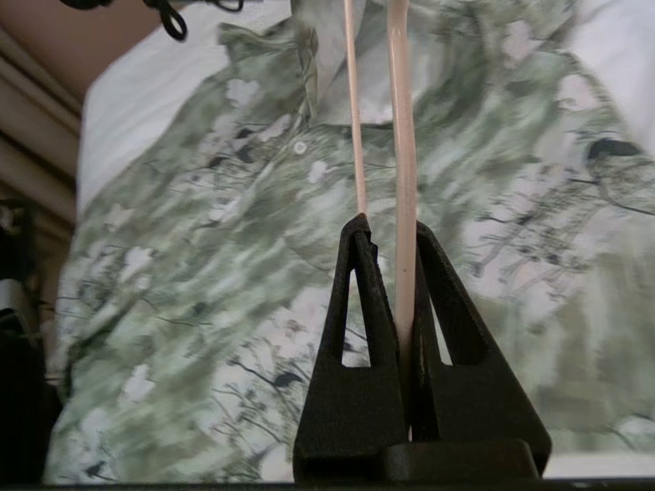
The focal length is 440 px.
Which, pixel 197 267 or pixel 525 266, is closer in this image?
pixel 525 266

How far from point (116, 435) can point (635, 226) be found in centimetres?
39.8

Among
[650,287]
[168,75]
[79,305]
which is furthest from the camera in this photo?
[168,75]

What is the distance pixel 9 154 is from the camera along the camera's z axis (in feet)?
4.618

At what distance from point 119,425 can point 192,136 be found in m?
0.342

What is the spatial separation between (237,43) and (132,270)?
0.325 meters

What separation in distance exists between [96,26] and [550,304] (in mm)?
1578

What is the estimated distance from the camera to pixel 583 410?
20.8 centimetres

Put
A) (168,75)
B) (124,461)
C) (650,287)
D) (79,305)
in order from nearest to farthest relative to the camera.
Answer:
(650,287), (124,461), (79,305), (168,75)

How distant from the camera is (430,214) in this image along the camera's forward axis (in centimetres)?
32.4

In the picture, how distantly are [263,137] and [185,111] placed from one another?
0.139 m

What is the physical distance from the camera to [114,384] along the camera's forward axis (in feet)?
1.278

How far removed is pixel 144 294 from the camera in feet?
1.381

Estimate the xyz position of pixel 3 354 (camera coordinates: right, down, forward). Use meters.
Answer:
(-0.353, 0.119, 0.490)

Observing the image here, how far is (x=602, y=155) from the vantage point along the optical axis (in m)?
0.247

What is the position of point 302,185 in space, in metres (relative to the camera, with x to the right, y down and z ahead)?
(-0.023, -0.056, 0.410)

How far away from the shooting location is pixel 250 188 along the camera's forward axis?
0.442 meters

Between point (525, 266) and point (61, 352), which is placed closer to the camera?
point (525, 266)

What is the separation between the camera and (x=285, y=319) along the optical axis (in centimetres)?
33.6

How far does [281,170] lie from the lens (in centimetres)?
43.2

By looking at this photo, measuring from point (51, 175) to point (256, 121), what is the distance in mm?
1319

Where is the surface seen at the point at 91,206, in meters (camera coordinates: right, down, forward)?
(-0.316, -0.053, 0.600)

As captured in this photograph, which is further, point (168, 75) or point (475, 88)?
point (168, 75)
